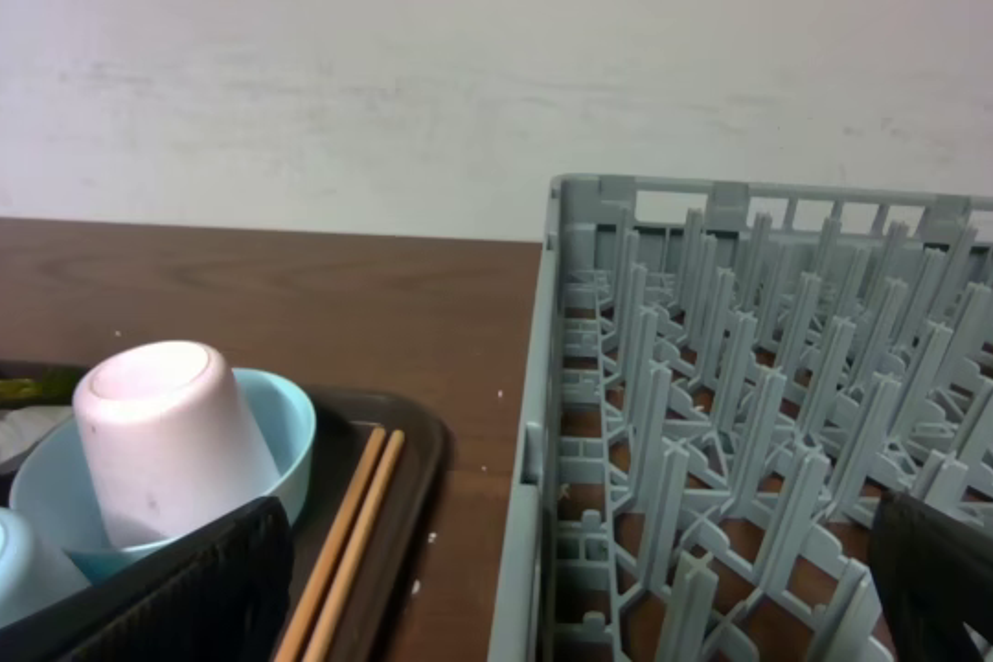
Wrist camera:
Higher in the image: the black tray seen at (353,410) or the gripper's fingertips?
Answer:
The black tray seen at (353,410).
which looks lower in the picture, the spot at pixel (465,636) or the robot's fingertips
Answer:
The spot at pixel (465,636).
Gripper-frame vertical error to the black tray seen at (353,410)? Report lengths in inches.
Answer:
Down 5.0 in.
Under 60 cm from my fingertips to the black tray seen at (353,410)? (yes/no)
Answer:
Yes.
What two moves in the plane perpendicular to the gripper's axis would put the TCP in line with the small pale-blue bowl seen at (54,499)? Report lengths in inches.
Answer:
Left 8.8 in; down 4.0 in.
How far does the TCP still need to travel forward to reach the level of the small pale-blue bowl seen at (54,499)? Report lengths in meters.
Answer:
0.128 m.
